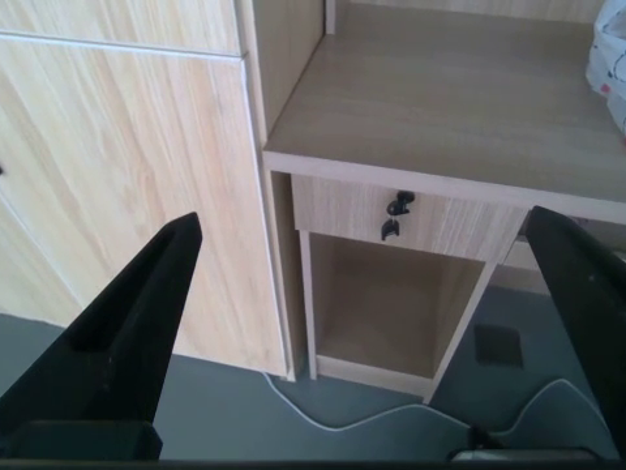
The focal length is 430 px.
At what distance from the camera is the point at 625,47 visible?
18.45 inches

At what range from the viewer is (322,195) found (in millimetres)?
558

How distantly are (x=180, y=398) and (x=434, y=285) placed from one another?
27.35 inches

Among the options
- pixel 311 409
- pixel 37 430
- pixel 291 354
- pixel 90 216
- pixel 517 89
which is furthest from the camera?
pixel 311 409

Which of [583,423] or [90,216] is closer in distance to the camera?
[90,216]

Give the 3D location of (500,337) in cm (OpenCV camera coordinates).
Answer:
(49.4, 27.2, 111.2)

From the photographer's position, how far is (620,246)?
543 mm

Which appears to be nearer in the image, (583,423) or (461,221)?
(461,221)

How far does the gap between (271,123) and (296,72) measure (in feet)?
0.36

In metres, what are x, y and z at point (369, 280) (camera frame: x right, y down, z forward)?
(0.145, 0.118, 1.092)

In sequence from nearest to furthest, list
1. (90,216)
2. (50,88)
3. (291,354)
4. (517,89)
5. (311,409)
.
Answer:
1. (50,88)
2. (517,89)
3. (90,216)
4. (291,354)
5. (311,409)

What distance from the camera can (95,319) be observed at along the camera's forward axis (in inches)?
3.46

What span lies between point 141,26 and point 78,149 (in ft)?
0.76

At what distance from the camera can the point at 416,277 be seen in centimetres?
109.8

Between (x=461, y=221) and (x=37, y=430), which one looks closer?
(x=37, y=430)

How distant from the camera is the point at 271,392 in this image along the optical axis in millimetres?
1050

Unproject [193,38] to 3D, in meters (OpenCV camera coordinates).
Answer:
(-0.119, -0.196, 0.432)

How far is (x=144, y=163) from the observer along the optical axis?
576 mm

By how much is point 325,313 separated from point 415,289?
0.849 feet

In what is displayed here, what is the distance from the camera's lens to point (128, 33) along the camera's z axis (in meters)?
0.44

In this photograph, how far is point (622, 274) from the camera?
0.10 meters

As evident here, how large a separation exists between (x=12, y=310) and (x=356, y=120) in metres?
1.04

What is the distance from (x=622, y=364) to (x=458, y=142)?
0.47 m
